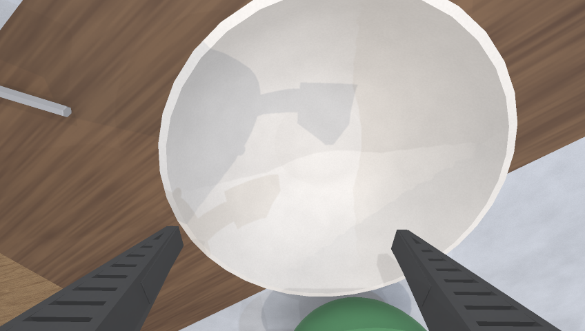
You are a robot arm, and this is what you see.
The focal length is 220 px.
The depth of the bowl near (335, 138) is 14.5 centimetres.
In camera coordinates, pixel (106, 47) has a depth of 12.4 centimetres.
Depth-wise, of pixel (410, 188) and pixel (316, 209), the nearer is pixel (410, 188).
Measured from the camera, pixel (410, 307) sits behind pixel (179, 65) by 10.8 centimetres.
The estimated depth of pixel (510, 145) from the camera is 9.0 centimetres.
The distance from the camera to pixel (38, 22) is 11.9 centimetres.
